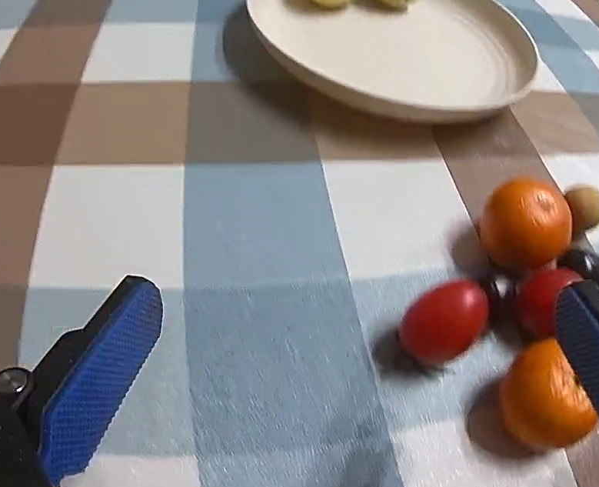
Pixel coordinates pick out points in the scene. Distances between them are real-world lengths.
From point (x=570, y=441) to point (x=513, y=34) it is 11.0 in.
The distance from the camera to point (x=256, y=71) is 10.4 in.
The offset in depth of point (x=513, y=34) relative to point (x=56, y=173) is 3.5 in.
